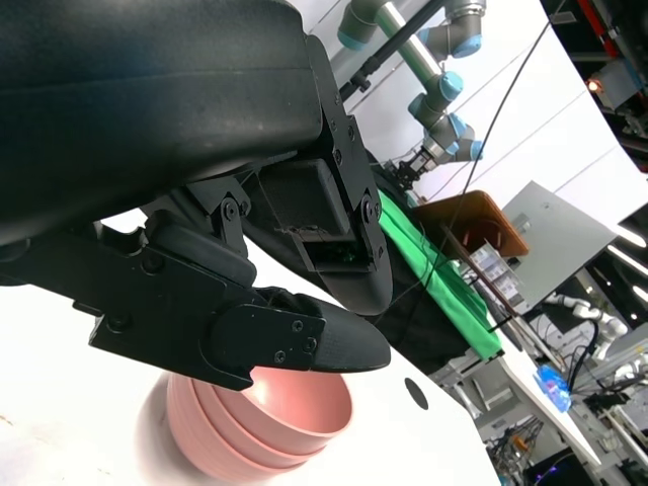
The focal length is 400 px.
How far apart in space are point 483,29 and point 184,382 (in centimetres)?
219.4

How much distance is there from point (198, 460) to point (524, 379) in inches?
51.08

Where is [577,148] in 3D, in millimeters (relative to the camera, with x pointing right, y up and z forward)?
(1399, 537, 2244)

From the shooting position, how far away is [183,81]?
0.06m

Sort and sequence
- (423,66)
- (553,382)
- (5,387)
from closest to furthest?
(5,387) → (423,66) → (553,382)

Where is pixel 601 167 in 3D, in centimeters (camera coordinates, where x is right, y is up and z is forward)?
(157.4, 43.9, 229.8)

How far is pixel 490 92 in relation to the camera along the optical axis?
2072mm

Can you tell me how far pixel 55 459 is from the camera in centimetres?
21.0

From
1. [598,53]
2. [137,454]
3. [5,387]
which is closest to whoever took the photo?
[5,387]

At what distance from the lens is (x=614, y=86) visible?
385.9 centimetres

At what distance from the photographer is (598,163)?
2.29 m

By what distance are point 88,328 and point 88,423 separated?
0.07 m

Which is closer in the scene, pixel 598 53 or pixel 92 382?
pixel 92 382

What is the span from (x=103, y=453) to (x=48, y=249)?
8.36 inches

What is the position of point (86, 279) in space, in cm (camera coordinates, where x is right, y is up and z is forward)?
(-4.9, -0.7, 8.0)

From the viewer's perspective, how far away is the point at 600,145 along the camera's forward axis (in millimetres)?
2240

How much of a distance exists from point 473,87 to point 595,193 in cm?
103.1

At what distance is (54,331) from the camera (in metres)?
0.26

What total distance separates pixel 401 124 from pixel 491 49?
0.56 meters

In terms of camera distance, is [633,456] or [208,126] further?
[633,456]

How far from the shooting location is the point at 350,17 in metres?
1.34

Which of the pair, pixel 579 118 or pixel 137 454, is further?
pixel 579 118

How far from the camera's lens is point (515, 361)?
53.43 inches
